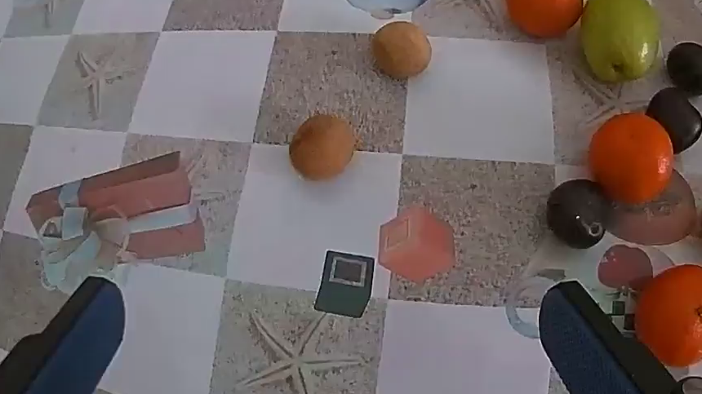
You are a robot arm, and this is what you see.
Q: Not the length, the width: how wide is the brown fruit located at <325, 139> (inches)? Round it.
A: 1 in
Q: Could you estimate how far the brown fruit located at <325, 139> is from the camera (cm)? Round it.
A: 20 cm
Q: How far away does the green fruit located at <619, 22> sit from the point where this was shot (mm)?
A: 184 mm
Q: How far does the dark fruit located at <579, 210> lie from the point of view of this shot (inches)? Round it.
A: 7 in
